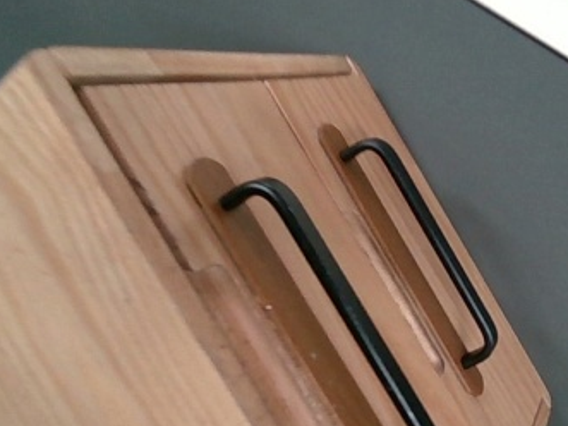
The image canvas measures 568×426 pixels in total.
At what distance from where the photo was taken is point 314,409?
29.3cm

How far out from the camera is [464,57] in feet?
1.693

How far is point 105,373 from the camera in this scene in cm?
29.0

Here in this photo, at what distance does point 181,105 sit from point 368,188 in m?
0.155

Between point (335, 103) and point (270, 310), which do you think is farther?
point (335, 103)

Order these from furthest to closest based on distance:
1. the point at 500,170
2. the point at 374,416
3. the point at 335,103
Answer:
the point at 500,170 → the point at 335,103 → the point at 374,416

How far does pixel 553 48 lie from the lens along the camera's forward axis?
48.1 cm

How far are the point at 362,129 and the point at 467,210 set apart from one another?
12.0cm

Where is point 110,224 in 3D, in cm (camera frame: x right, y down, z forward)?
(-6.6, 0.5, 26.9)

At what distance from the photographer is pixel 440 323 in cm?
43.2

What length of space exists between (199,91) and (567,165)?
0.974ft

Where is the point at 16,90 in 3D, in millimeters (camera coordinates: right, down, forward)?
(-101, -46, 275)

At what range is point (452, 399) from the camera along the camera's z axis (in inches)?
15.63

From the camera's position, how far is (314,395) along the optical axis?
0.297 m

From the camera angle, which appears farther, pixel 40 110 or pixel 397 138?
pixel 397 138

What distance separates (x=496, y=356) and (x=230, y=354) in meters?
0.288

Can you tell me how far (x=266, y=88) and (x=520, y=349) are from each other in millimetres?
309

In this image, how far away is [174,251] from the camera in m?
0.279

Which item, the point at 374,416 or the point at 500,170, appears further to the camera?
the point at 500,170

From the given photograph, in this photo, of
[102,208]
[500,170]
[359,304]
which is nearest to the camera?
[102,208]

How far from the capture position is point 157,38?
65.2cm

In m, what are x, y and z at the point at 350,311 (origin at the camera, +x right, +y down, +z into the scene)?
(0.030, 0.044, 0.293)

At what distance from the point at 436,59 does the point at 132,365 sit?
35.9 cm
